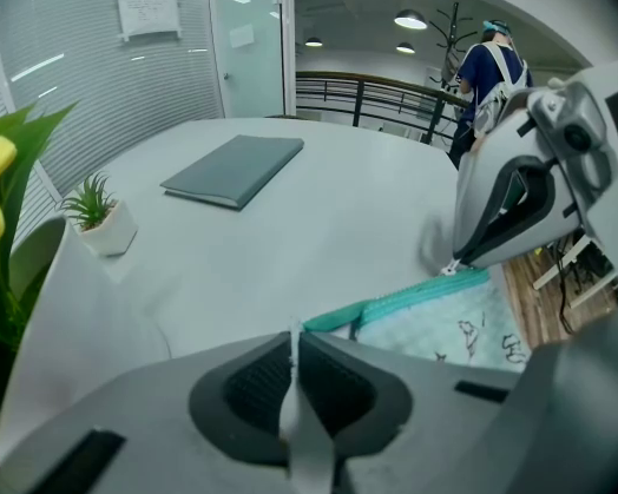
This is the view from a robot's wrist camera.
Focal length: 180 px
Along the camera's viewing axis, point 329,188 is 0.222 m out.
From the camera's viewpoint, the farther of point 199,106 and point 320,308 is point 199,106.
Checking point 442,180 against point 359,360, the farther from the camera turns out to be point 442,180.
Point 361,258 is at a depth of 0.151 m.
The distance from the camera to point 359,190 is 0.222 m.
The direct distance between point 361,258 and point 359,360 works out to 0.094 m.
The Euclidean distance from point 442,180 to point 359,190 measures 0.184 m.
